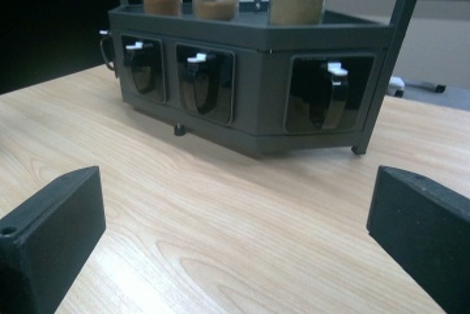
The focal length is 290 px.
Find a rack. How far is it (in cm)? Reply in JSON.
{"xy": [248, 85], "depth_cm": 30.0}
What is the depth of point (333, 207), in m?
0.284
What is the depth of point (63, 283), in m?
0.073
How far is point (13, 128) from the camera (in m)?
0.420
